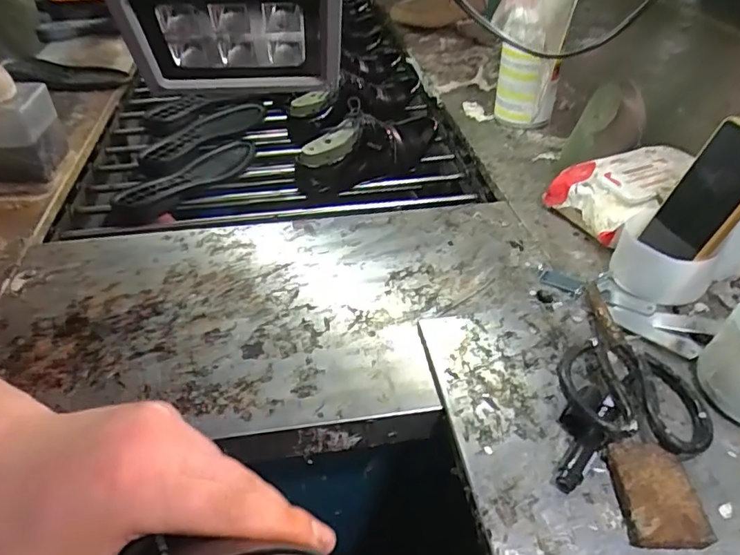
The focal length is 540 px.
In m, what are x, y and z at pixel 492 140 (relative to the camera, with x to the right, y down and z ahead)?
(0.186, -0.209, 0.821)

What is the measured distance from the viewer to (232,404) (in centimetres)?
44.6

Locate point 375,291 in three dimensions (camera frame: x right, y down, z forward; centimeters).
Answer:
(0.5, 1.4, 55.0)

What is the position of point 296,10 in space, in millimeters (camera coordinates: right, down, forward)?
(-38, -139, 278)

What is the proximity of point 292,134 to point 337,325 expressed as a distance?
55.1cm

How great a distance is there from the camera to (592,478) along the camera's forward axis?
1.269 ft

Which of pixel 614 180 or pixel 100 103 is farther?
pixel 100 103

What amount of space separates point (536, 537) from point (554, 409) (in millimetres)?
107

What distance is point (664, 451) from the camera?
0.39 m

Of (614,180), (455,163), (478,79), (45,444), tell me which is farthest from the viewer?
(478,79)

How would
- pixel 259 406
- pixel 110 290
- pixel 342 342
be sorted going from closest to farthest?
pixel 259 406
pixel 342 342
pixel 110 290

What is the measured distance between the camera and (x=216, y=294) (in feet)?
1.80

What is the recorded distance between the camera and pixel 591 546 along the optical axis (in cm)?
35.3

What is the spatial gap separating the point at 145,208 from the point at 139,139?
302mm

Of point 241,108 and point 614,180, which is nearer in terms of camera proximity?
point 614,180

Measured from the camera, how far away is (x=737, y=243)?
0.51 metres

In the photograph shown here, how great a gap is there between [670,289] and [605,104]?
294 mm

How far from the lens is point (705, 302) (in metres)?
0.53

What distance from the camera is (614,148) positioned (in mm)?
677

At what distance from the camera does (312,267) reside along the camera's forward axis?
593mm

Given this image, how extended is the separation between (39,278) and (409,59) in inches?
35.36

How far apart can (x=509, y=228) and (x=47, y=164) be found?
24.31 inches
